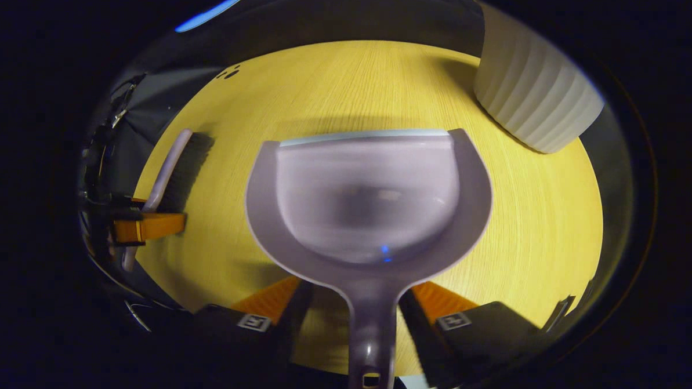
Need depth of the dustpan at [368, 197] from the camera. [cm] 15 cm
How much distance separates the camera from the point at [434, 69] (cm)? 22 cm
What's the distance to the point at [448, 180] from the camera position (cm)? 15 cm
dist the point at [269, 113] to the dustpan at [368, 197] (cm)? 20 cm
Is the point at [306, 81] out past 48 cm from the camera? no
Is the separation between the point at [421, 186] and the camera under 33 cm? yes
